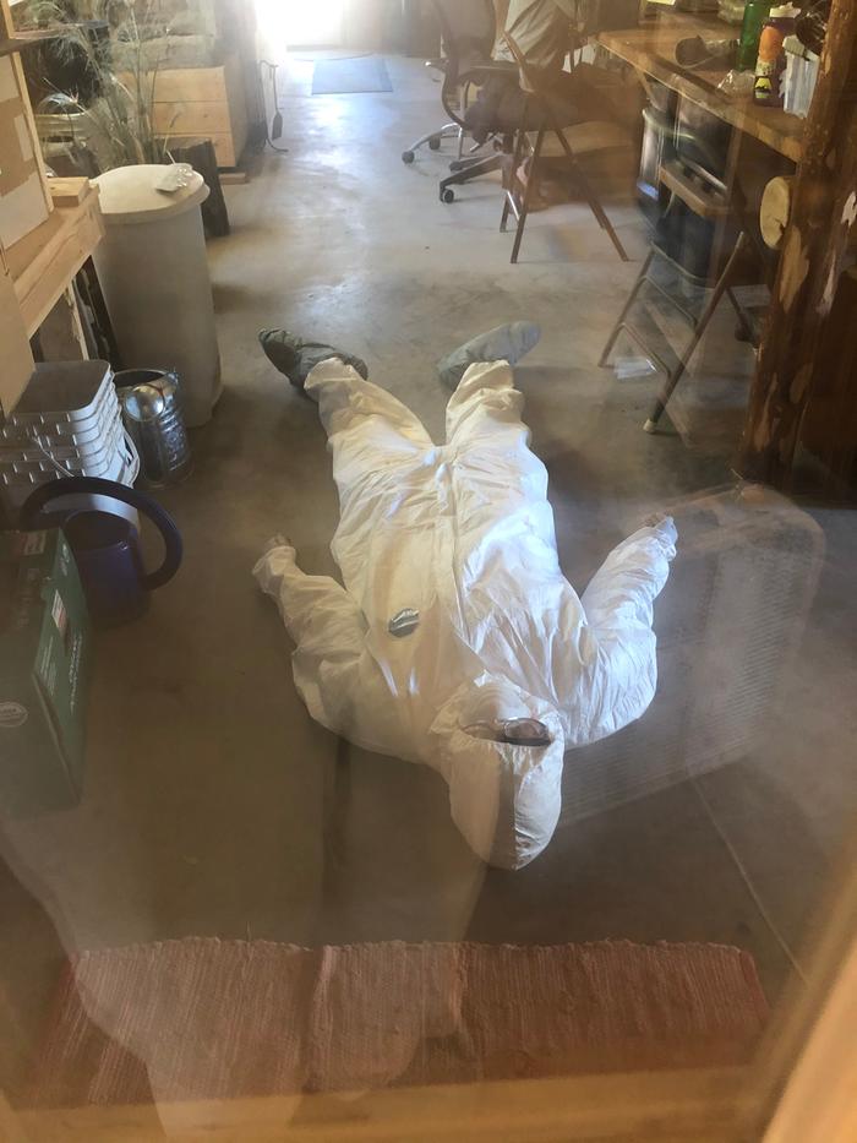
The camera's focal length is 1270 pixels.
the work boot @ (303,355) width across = 13 cm
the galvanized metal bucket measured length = 28 cm
